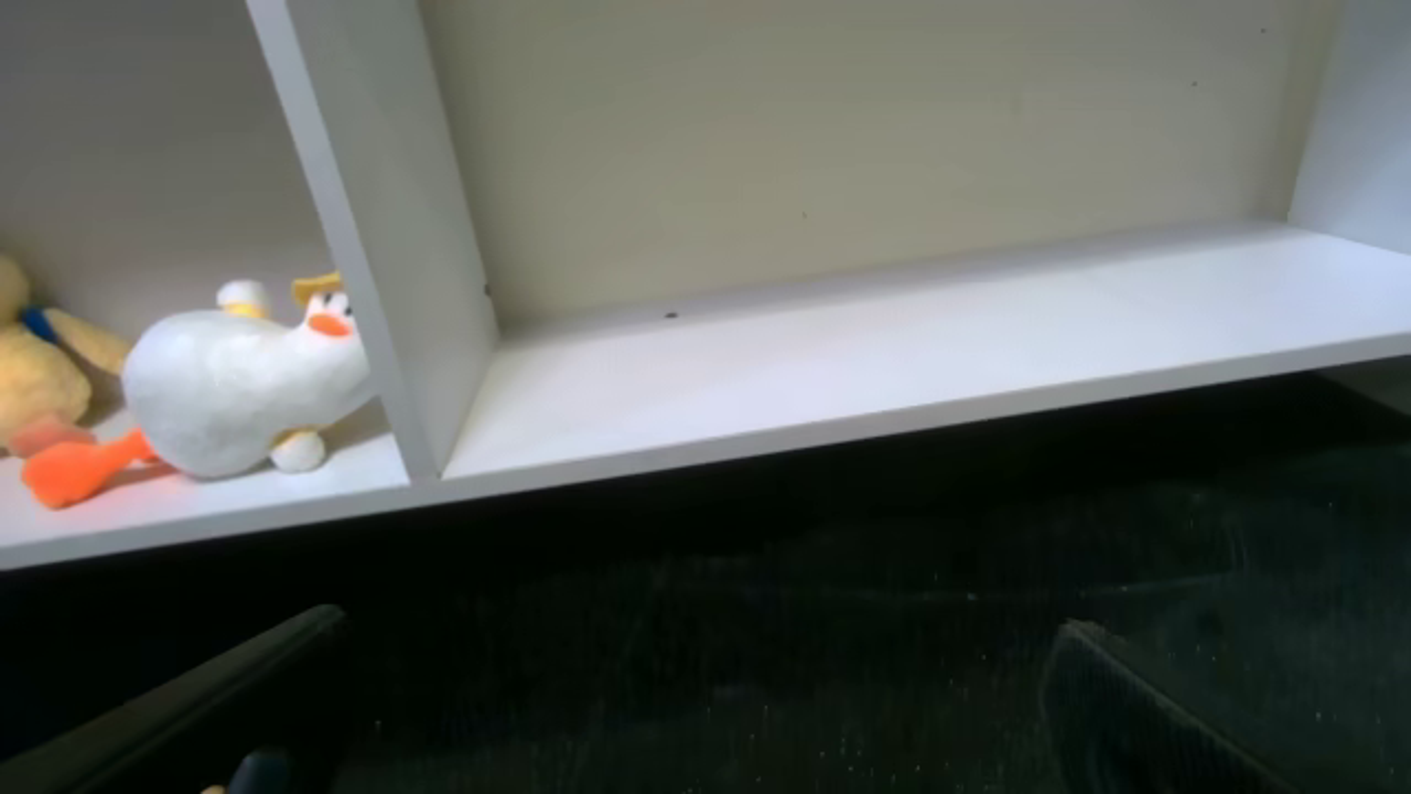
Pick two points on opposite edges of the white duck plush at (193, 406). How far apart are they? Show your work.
Real size ≈ 7.1 cm
Opposite edges: (180, 314), (204, 478)
Size in pixels = √((204 − 180)² + (478 − 314)²) = 166 px
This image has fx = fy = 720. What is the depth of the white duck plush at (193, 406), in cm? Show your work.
Depth = focal length × real size / size in pixels = 720 × 7.1 / 166 = 30.8 cm
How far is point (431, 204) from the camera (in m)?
0.338
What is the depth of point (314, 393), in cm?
30.7
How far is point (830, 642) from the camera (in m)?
0.323
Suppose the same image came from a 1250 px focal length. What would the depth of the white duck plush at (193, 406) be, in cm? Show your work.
Depth = focal length × real size / size in pixels = 1250 × 7.1 / 166 = 53.5 cm
